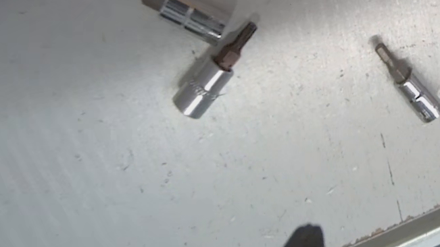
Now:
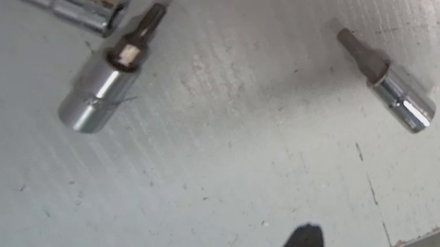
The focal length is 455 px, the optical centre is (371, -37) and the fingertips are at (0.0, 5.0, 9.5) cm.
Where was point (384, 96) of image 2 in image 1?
[405, 95]
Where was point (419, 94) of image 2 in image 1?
[432, 94]
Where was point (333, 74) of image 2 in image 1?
[368, 78]
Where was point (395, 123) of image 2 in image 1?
[412, 117]
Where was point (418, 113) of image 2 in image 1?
[431, 107]
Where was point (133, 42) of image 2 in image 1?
[233, 50]
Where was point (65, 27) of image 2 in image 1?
[190, 37]
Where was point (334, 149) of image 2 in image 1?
[365, 138]
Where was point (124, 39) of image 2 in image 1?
[226, 47]
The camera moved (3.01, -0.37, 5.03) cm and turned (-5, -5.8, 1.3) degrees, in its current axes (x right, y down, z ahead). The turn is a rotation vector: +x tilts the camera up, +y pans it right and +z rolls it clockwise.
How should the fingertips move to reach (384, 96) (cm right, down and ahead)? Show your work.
Match in image 1: (405, 95)
Lens distortion: small
Corrected for the turn = (405, 95) rotated by (5, 5.8, -1.3) degrees = (453, 53)
Parallax in x = 453 - 384 = 69 px
Pixels from centre = 453 - 371 = 82 px
Depth = (focal length × move right - pixels from centre × move ahead) / parallax = (455 × 3.01 - 82 × 5.03) / 69 = (1369.55 - 412.46) / 69 = 957.09 / 69 = 13.9 cm
Right of the camera ≈ 0.4 cm
Down from the camera ≈ 3.8 cm
Offset = (right, down, depth) - fingertips = (0.4, 3.8, 13.9) - (0.0, 5.0, 9.5) = (0.4, -1.2, 4.4) cm
Would closing now pinch that exact spot? no
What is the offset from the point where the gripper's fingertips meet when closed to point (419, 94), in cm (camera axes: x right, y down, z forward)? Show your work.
Match in image 1: (432, 94)
Lens distortion: small
Corrected for the turn = (432, 94) rotated by (5, 5.8, -1.3) degrees = (480, 52)
Parallax in x = 480 - 419 = 61 px
Pixels from centre = 480 - 371 = 109 px
Depth = (focal length × move right - pixels from centre × move ahead) / parallax = (455 × 3.01 - 109 × 5.03) / 61 = (1369.55 - 548.27) / 61 = 821.28 / 61 = 13.5 cm
Right of the camera ≈ 1.4 cm
Down from the camera ≈ 3.6 cm
Offset = (right, down, depth) - fingertips = (1.4, 3.6, 13.5) - (0.0, 5.0, 9.5) = (1.4, -1.4, 4.0) cm
Would closing now pinch that exact spot? no
